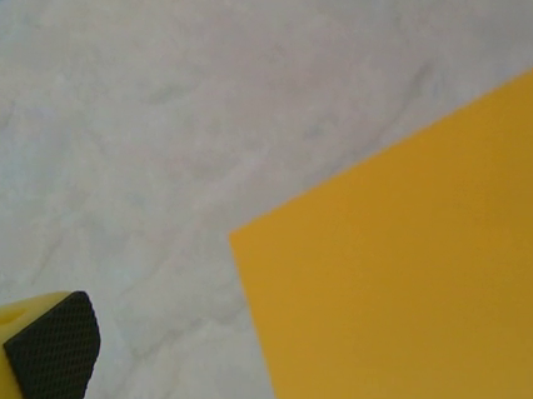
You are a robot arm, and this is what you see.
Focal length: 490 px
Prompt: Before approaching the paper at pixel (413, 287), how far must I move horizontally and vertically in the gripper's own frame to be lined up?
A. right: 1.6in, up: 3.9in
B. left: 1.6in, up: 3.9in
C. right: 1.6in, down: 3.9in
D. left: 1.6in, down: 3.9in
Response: C

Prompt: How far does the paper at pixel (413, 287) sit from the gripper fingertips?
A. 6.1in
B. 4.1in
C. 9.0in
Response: A

